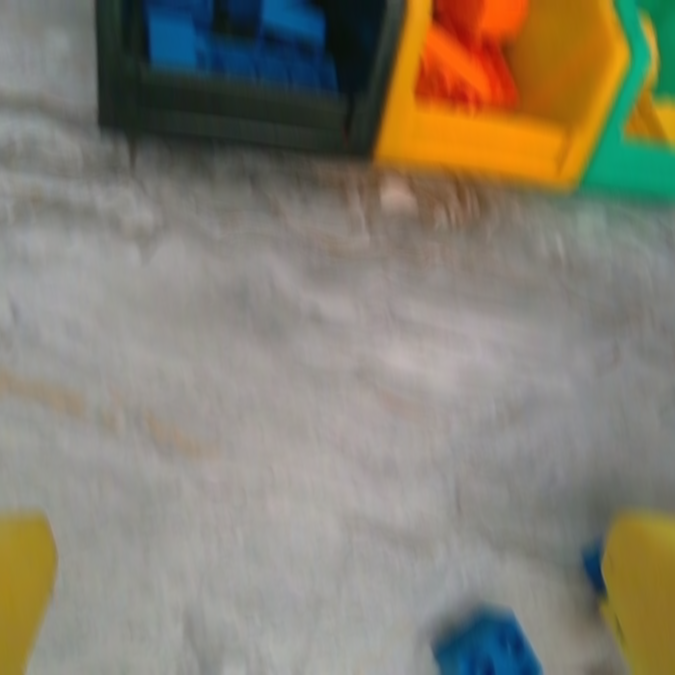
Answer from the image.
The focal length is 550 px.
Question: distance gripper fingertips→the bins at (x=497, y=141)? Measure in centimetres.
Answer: Distance is 23.9 cm.

